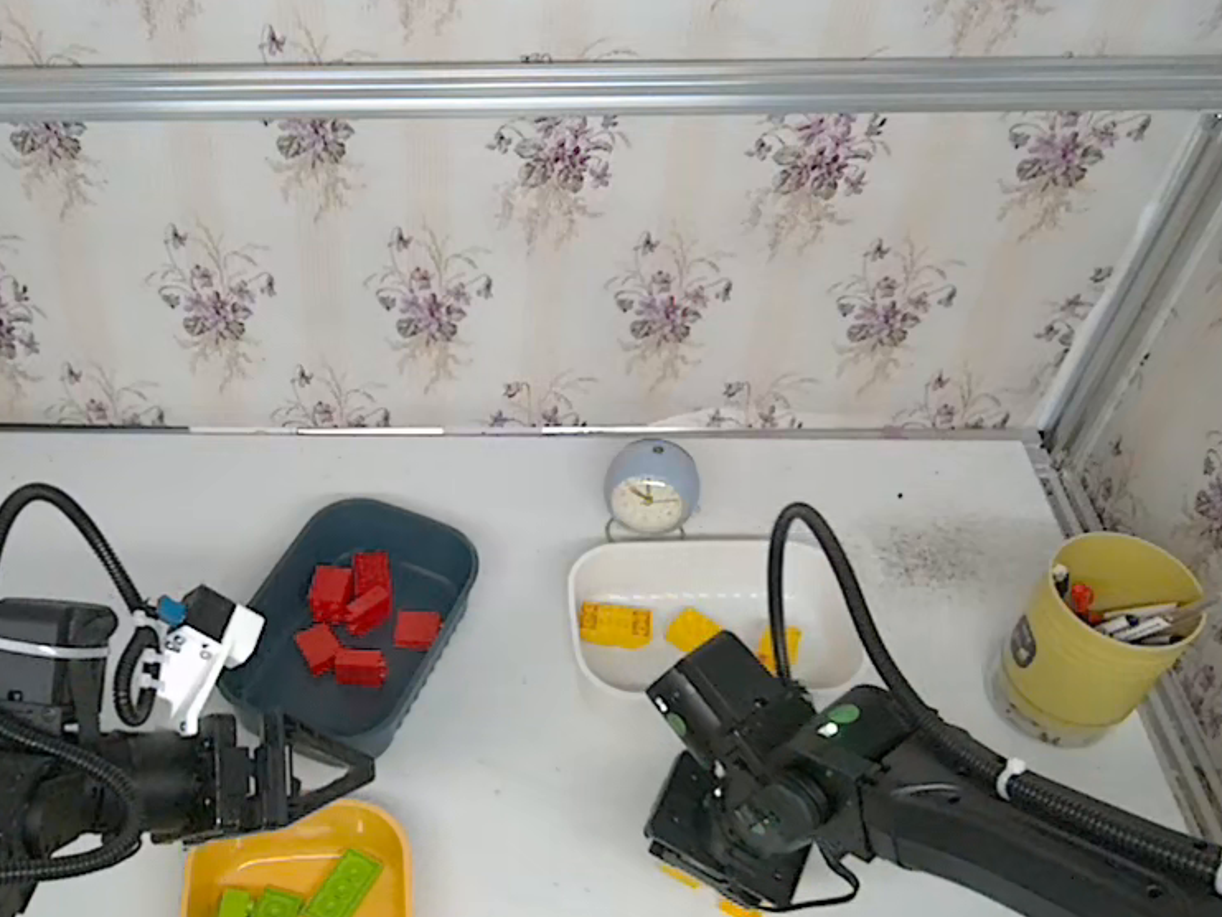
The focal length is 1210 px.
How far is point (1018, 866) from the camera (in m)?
0.534
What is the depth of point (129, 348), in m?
1.215
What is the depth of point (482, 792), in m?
0.978
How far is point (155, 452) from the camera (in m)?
1.263
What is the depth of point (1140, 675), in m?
0.948
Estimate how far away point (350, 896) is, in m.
0.912
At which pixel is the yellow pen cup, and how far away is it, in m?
(1107, 616), 0.987 m
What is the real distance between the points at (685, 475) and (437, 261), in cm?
31.5
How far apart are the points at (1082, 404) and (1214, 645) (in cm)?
29.1
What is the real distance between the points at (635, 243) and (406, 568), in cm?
38.1
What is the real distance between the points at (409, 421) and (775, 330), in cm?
38.6
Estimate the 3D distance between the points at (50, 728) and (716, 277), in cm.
81.4
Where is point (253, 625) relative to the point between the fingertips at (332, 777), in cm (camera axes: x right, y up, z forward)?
-4.6, 9.6, -2.0
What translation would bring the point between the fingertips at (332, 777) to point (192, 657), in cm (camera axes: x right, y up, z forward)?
-7.9, 7.8, -3.7
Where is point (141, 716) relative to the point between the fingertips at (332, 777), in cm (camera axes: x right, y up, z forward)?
-10.1, 4.7, -6.9
